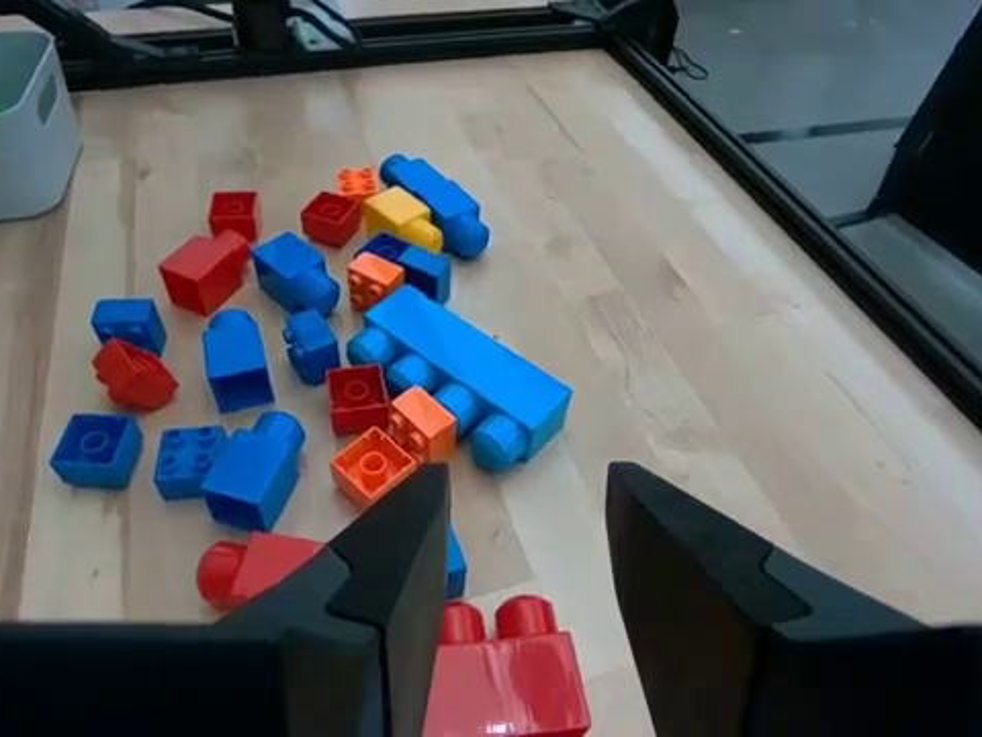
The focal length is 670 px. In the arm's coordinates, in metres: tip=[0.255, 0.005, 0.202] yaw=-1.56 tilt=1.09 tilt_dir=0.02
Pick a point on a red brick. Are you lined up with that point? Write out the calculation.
Red brick: pixel (502, 666)
Going straight down, the gripper lands: below the picture
Error right in the picture: about 0.003 m
Error up in the picture: about 0.033 m
Picture right, in the arm's axes = (cos(yaw), sin(yaw)) = (cos(-1.56), sin(-1.56)) = (0.011, -1.000)
Picture up, in the arm's axes = (-sin(yaw), cos(yaw)) = (1.000, 0.011)
Move = error right * picture right + error up * picture up = 0.003 * (0.011, -1.000) + 0.033 * (1.000, 0.011) = (0.033, -0.003) m
Goal = tip + move = (0.255, 0.005) + (0.033, -0.003) = (0.288, 0.002) m
Distance to move = sqrt(0.033^2 + (-0.003)^2) = 0.033 m
Lined up (within 0.02 m)? 0.033 >= 0.02, so no
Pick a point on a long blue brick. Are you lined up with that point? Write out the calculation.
Long blue brick: pixel (461, 369)
Going straight down, the gripper lands: below the picture
Error right in the picture: about -0.014 m
Error up in the picture: about 0.192 m
Picture right, in the arm's axes = (cos(yaw), sin(yaw)) = (cos(-1.56), sin(-1.56)) = (0.011, -1.000)
Picture up, in the arm's axes = (-sin(yaw), cos(yaw)) = (1.000, 0.011)
Move = error right * picture right + error up * picture up = -0.014 * (0.011, -1.000) + 0.192 * (1.000, 0.011) = (0.192, 0.016) m
Goal = tip + move = (0.255, 0.005) + (0.192, 0.016) = (0.447, 0.021) m
Distance to move = sqrt(0.192^2 + 0.016^2) = 0.193 m
Lined up (within 0.02 m)? 0.193 >= 0.02, so no
